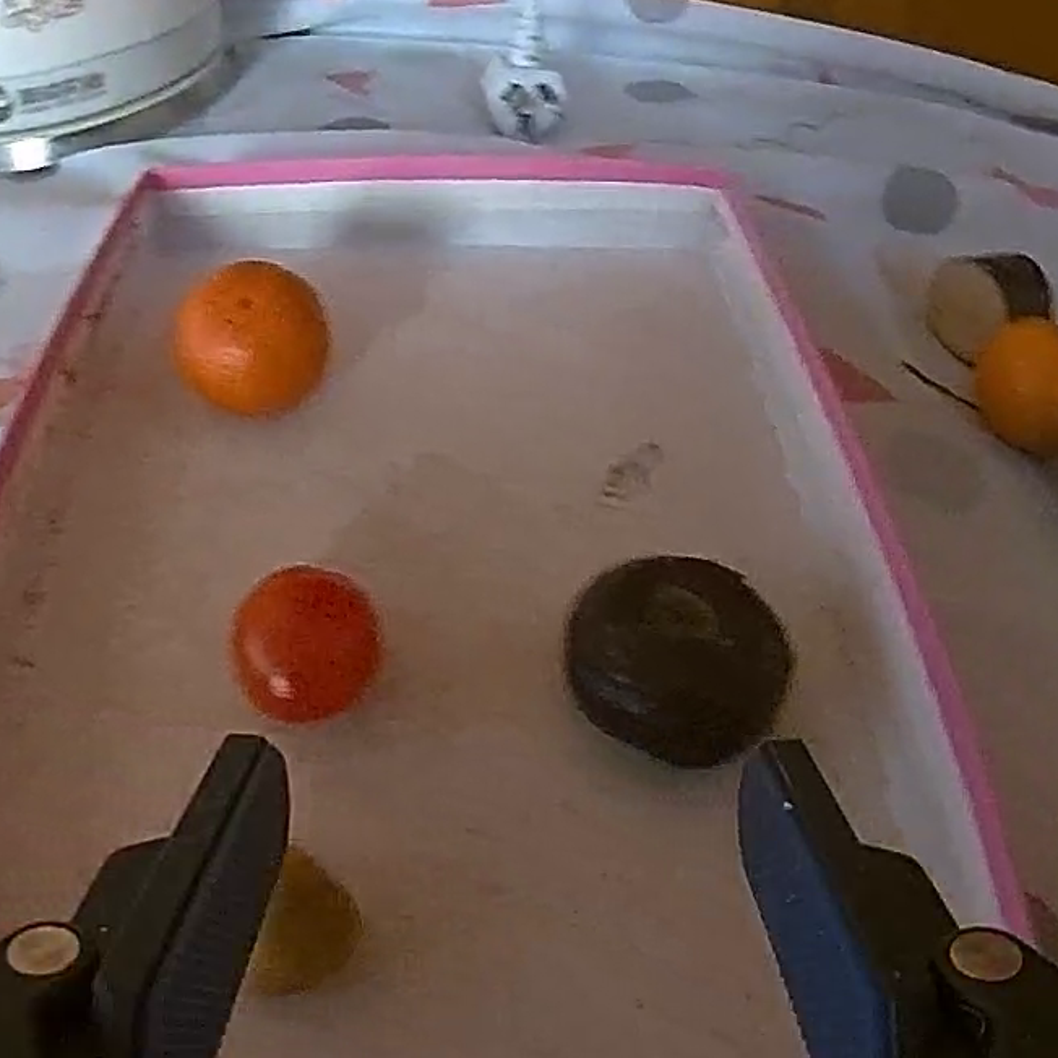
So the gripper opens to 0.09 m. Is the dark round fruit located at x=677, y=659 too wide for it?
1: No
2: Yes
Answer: 1
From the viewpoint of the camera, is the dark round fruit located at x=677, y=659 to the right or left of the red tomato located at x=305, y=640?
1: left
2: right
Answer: 2
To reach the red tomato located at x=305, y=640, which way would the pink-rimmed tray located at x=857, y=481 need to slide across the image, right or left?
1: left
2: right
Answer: 1
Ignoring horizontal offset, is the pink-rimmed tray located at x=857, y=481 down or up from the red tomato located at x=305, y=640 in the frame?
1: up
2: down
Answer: 1
